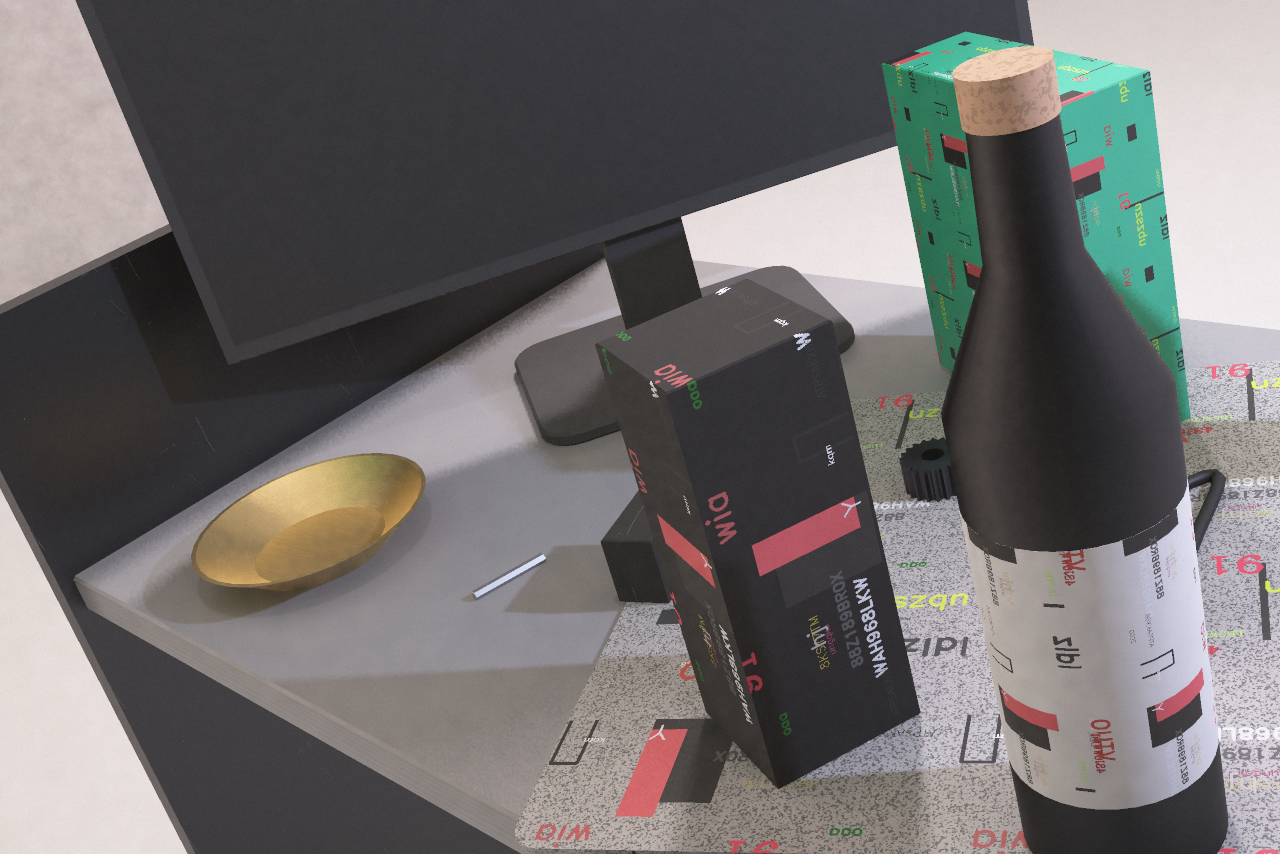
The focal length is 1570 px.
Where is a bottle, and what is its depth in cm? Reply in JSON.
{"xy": [1075, 505], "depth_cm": 49.6}
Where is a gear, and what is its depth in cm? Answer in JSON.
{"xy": [928, 471], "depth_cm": 83.0}
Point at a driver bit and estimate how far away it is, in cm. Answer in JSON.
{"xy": [508, 576], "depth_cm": 88.2}
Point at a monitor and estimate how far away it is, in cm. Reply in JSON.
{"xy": [492, 148], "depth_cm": 100.6}
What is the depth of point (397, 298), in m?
1.033
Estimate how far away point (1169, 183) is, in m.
2.878
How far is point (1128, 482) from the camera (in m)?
0.494
